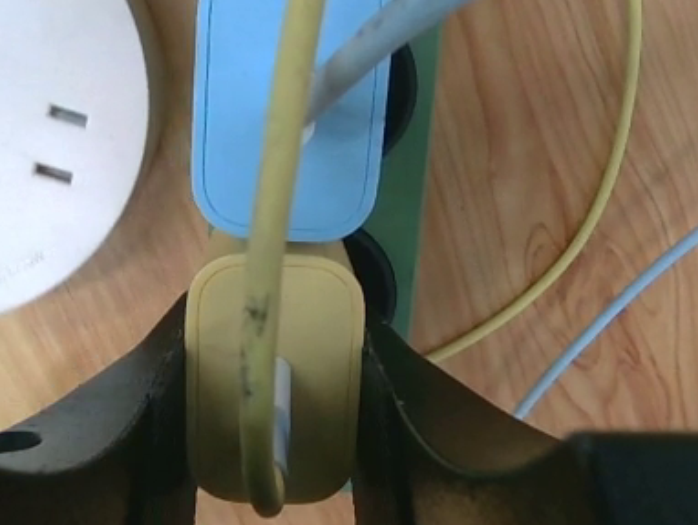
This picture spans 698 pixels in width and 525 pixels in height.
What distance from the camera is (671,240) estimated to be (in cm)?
20.3

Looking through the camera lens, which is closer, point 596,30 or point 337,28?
point 337,28

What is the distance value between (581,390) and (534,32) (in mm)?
102

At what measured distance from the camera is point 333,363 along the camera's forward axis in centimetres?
11.0

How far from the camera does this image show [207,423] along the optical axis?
0.108m

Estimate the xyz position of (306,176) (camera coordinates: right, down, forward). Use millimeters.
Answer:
(-6, -13, 102)

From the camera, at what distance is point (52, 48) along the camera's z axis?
0.134m

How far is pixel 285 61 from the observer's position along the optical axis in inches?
3.40

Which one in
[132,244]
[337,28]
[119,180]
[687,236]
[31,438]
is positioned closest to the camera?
[31,438]

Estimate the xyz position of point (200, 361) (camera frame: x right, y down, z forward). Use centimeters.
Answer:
(-2.3, 1.5, 10.7)

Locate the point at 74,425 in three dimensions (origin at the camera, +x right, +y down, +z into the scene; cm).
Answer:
(-3.2, 1.9, 8.1)

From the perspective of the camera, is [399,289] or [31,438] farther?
[399,289]

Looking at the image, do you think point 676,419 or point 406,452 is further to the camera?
point 676,419

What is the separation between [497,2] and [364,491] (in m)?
0.121

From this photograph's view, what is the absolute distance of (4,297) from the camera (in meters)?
0.148

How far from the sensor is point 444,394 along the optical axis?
9.6cm

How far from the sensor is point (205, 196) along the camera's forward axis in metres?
0.102

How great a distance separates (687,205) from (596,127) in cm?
3.6

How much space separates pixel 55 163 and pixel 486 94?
10.6cm

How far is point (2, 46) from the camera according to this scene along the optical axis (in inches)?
5.20

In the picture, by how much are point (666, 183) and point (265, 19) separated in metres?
0.139

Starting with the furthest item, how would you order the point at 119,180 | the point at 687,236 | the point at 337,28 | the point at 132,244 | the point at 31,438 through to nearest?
the point at 687,236
the point at 132,244
the point at 119,180
the point at 337,28
the point at 31,438

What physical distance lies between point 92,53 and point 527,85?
107mm
